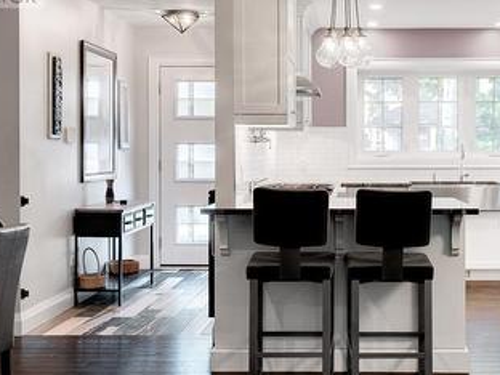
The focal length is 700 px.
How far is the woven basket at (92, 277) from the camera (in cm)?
571.1
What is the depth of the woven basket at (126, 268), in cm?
703.5
